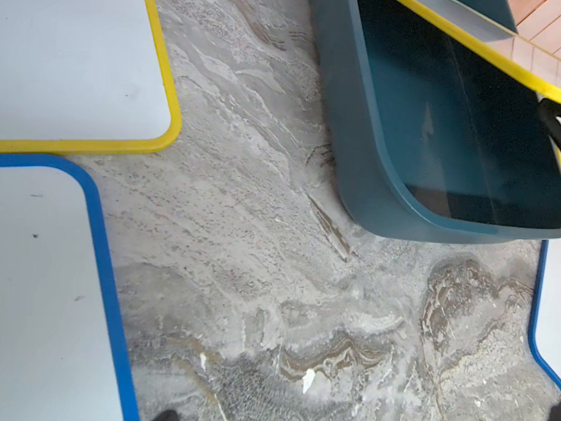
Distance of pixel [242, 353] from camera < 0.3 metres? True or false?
True.
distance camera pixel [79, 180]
Approximately 0.207 metres.
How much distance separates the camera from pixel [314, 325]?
Approximately 0.234 metres.
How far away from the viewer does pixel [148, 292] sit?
Approximately 0.205 metres.
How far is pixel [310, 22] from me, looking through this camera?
Approximately 0.321 metres.
